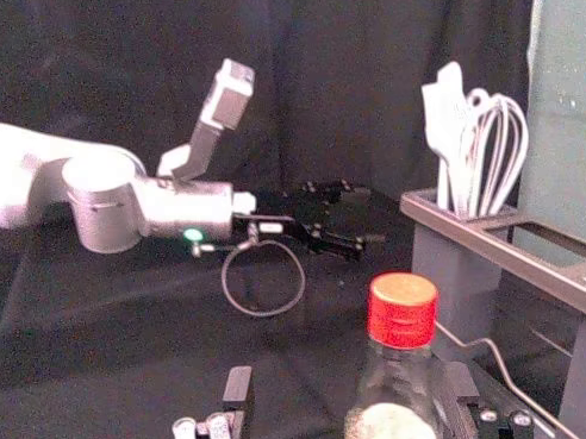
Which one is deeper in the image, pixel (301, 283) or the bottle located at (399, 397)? pixel (301, 283)
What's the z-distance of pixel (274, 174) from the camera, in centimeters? 91.2 cm
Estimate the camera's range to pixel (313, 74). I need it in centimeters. 87.5 cm
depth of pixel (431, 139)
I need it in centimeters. 33.1 cm
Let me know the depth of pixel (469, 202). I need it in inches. 13.0 in
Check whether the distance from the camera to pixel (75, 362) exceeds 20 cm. yes
